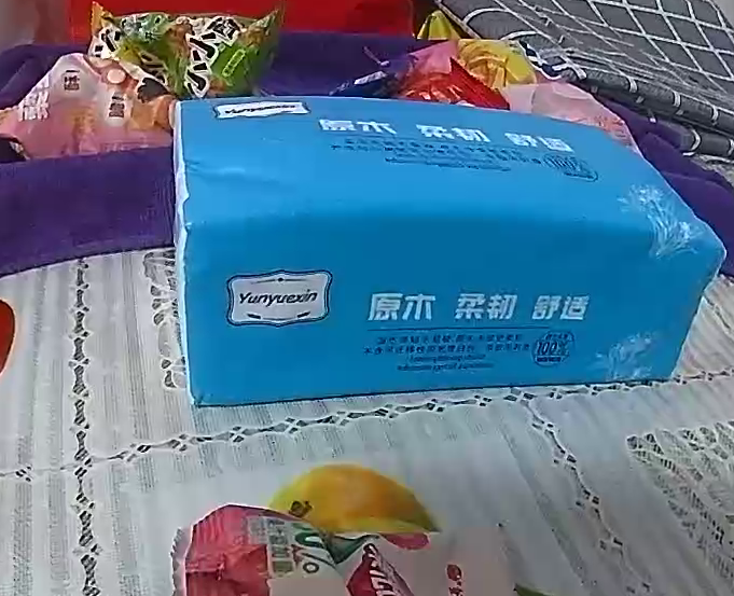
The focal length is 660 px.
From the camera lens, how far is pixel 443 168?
0.168 meters

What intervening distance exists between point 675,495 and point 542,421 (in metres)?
0.043

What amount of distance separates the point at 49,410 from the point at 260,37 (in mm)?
180

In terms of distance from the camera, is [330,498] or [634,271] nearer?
[330,498]

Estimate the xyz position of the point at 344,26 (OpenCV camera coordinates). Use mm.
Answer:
(-12, -183, 417)

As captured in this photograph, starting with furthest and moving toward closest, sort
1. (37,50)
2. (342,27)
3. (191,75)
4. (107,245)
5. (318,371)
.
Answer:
(342,27) > (37,50) > (191,75) > (107,245) > (318,371)

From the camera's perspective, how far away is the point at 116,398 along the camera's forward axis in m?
0.168

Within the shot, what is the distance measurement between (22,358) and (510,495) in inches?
5.64

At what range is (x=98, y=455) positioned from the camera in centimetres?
15.1

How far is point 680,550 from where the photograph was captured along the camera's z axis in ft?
0.485

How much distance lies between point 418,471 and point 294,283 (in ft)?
0.179

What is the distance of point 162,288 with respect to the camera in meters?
0.212

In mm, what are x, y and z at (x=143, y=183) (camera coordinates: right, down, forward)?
(-75, -42, 219)

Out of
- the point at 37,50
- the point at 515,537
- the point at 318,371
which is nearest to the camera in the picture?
the point at 515,537

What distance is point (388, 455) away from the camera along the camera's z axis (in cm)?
16.2

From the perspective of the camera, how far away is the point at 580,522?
0.152m

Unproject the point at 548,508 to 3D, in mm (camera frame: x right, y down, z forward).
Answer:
(46, 50, 155)

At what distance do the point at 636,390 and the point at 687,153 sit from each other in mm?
311

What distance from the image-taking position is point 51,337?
0.187 m

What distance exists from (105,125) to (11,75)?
0.529 ft

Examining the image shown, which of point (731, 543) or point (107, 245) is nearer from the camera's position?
point (731, 543)

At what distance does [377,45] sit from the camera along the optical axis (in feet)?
1.347

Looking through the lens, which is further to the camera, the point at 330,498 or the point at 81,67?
the point at 81,67
